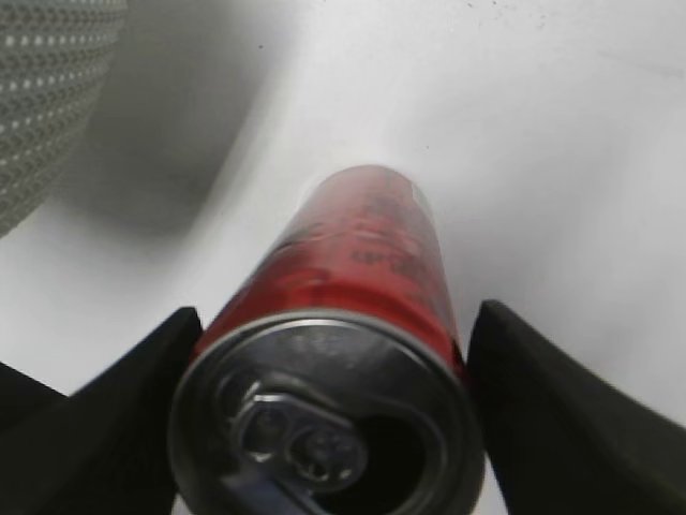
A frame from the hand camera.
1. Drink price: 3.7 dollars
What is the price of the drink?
The drink costs 3.7 dollars.
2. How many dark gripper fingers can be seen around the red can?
There are two dark gripper fingers.
3. Could you estimate how far the cola seen at [364, 247] is from the camera? No need to be exact.
117 millimeters
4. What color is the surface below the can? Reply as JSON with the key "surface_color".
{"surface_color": "white"}
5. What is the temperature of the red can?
Can't tell from the photo.
